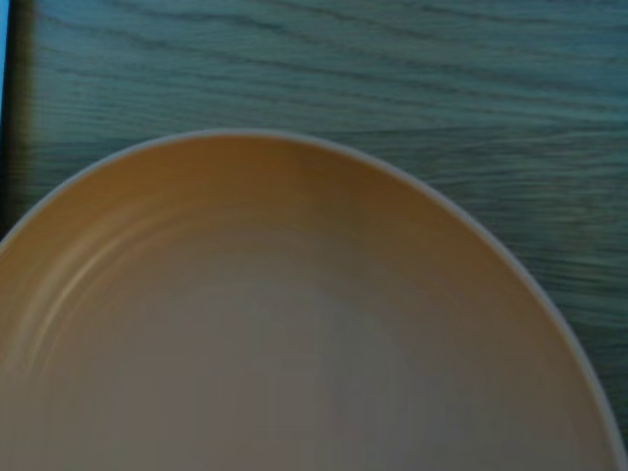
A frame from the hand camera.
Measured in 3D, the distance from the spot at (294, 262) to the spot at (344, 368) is 3.0 centimetres.
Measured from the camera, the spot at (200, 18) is 16.9 centimetres away.
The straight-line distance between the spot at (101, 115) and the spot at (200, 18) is 4.2 centimetres.
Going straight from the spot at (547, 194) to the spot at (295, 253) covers 6.4 centimetres.
